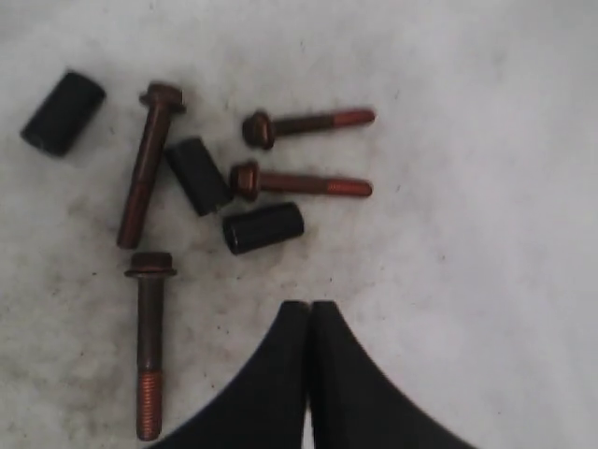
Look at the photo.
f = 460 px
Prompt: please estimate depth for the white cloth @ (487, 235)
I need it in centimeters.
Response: 26.9 centimeters

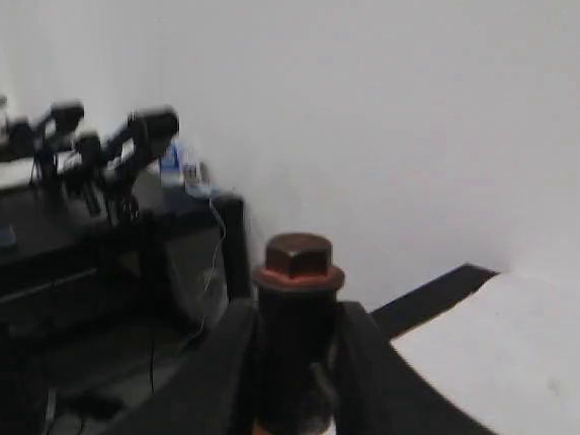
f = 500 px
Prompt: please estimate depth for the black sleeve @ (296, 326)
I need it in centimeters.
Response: 10.4 centimeters

